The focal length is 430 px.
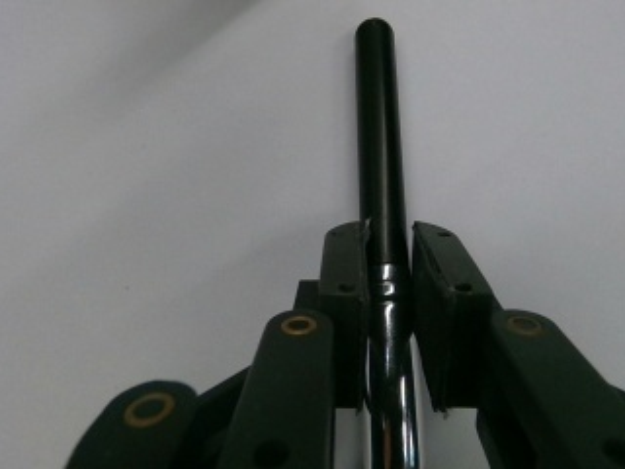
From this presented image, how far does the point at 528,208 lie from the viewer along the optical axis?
0.369ft

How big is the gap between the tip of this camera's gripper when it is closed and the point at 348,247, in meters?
0.029

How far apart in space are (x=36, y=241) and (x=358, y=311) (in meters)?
0.099

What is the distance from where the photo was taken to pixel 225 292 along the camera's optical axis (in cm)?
11.4

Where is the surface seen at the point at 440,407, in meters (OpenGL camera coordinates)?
(0.024, -0.032, -0.076)

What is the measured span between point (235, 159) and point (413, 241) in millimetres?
60

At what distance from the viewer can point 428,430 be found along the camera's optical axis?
0.305ft

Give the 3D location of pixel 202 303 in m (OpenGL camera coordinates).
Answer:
(-0.029, -0.018, -0.114)

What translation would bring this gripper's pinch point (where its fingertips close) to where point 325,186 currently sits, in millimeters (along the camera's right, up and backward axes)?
(-14, 21, -7)

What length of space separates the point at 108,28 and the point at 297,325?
0.124 m

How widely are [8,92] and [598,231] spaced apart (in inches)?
7.01

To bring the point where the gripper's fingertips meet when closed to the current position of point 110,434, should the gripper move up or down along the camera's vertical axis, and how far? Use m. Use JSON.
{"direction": "down", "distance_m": 0.017}

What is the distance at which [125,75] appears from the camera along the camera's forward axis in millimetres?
135

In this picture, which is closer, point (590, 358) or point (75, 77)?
point (590, 358)

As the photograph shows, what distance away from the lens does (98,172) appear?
0.416 feet

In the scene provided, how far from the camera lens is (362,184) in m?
0.096

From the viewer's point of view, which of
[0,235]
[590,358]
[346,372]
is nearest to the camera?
[346,372]

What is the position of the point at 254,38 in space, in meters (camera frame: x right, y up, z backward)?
(-0.018, 0.062, -0.134)

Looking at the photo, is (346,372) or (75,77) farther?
(75,77)

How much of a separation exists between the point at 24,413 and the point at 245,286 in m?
0.063

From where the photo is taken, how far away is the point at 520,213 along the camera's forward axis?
0.112 m

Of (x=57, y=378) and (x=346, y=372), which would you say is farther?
(x=57, y=378)

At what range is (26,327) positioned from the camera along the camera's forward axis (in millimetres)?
117

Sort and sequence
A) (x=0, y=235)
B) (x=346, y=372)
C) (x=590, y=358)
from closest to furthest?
(x=346, y=372) < (x=590, y=358) < (x=0, y=235)

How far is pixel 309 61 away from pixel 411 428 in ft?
0.346

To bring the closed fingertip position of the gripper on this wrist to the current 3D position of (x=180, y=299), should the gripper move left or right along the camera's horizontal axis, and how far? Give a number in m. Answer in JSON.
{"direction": "left", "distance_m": 0.053}

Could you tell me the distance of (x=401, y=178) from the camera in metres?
0.096
